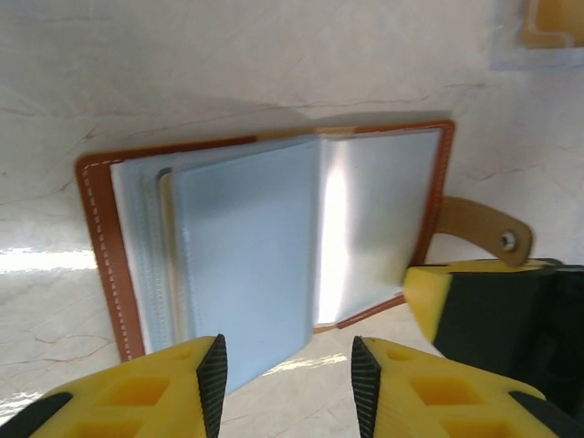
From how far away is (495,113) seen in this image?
185 mm

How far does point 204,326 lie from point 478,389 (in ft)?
0.316

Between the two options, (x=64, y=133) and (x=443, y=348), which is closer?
(x=64, y=133)

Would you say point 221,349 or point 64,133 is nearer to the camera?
point 221,349

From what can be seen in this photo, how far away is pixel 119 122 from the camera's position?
0.369ft

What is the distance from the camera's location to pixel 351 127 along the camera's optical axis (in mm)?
150

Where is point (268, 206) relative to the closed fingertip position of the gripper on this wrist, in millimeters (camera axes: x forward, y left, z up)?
(40, 7, 40)

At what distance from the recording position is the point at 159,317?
0.138 metres

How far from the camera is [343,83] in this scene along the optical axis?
0.463 feet

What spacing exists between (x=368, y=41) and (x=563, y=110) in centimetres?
14.9

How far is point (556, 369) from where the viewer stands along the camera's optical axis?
0.448 feet

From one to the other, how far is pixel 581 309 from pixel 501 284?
2.7 centimetres

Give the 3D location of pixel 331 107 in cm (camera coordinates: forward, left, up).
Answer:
(14.3, -1.8, 4.5)

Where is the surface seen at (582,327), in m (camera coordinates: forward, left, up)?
(0.132, -0.110, -0.040)

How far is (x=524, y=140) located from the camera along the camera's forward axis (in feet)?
0.669

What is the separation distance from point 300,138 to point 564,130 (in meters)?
0.183

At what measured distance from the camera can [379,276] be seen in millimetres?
189

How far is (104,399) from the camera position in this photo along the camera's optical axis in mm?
62

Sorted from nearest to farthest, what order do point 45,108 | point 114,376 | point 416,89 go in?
point 114,376
point 45,108
point 416,89

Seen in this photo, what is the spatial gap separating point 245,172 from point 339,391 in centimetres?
16.2

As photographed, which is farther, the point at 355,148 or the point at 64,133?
the point at 355,148

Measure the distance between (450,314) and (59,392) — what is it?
0.150 m

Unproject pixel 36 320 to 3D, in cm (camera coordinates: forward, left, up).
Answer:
(12.4, 8.8, -3.5)

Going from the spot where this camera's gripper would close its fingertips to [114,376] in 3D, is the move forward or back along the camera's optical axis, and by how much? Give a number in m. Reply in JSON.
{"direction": "back", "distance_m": 0.025}

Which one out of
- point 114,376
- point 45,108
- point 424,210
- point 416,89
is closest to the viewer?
point 114,376

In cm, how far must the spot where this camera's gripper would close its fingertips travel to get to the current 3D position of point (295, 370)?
11.1

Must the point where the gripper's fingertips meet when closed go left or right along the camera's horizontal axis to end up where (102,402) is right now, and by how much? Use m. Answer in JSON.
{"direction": "left", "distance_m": 0.032}
